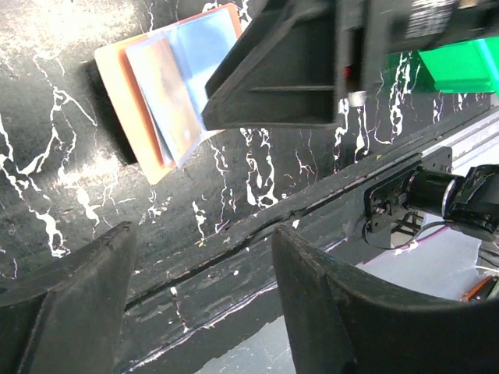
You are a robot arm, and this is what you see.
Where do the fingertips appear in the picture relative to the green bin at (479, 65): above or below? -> below
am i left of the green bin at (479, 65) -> yes
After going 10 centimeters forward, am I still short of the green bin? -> yes
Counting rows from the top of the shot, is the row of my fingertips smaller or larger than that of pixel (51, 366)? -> smaller
